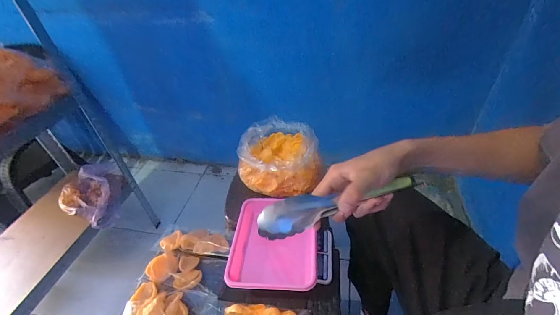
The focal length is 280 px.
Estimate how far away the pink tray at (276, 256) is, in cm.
62.3
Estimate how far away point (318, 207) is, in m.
0.338
